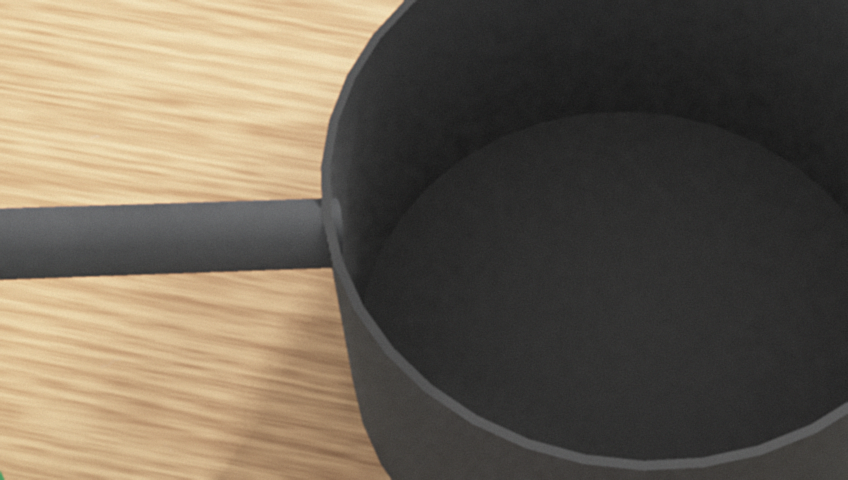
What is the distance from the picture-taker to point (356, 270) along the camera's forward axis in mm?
832

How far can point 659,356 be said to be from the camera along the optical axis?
33.20 inches

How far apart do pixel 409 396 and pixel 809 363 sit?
0.573ft

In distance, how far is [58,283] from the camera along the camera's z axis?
0.87 m

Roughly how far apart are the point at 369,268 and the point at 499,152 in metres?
0.07

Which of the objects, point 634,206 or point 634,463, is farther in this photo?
point 634,206

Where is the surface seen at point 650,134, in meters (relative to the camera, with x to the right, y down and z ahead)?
(0.083, -0.039, 0.888)

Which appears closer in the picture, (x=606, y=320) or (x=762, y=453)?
(x=762, y=453)

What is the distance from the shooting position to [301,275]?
0.87m

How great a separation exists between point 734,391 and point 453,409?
0.516 ft

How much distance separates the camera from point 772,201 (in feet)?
2.86

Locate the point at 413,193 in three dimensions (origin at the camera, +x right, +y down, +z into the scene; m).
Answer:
(-0.004, -0.017, 0.872)

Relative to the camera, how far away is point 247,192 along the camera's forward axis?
887 mm

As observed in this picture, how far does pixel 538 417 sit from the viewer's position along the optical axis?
0.83 meters

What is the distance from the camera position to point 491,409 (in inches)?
32.89

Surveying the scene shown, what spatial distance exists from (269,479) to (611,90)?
0.19 meters

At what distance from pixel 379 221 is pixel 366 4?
112 millimetres

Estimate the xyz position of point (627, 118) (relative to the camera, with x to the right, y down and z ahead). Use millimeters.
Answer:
(75, -45, 892)

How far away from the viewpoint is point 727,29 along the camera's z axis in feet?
2.75

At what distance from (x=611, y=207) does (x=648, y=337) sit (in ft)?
0.18
